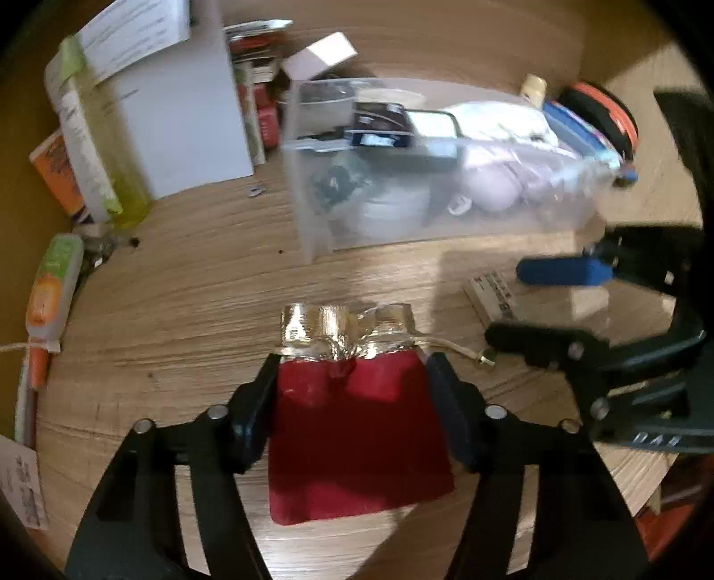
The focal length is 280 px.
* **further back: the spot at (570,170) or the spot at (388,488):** the spot at (570,170)
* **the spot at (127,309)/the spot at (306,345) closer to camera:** the spot at (306,345)
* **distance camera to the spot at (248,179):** 22 cm
